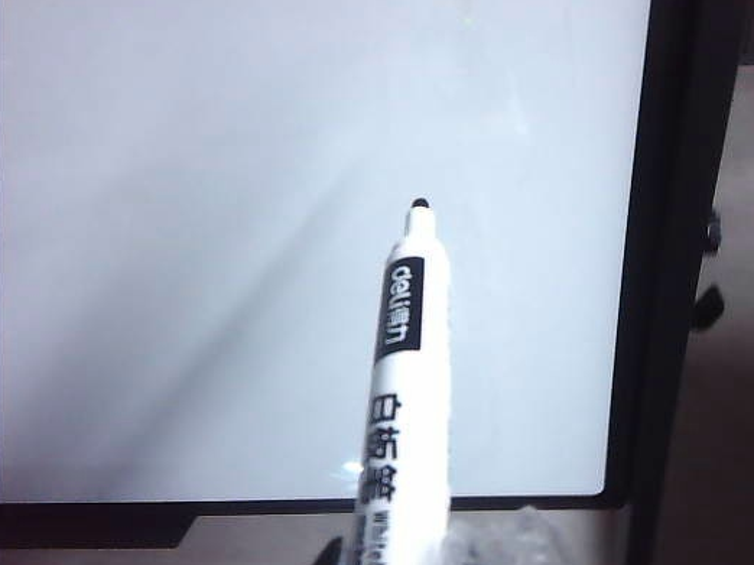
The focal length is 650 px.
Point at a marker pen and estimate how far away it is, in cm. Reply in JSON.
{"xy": [403, 494], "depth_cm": 10.0}
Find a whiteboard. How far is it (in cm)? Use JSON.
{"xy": [227, 123], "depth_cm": 31.5}
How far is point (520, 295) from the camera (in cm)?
38.1
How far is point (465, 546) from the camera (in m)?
0.095
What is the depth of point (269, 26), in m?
0.287
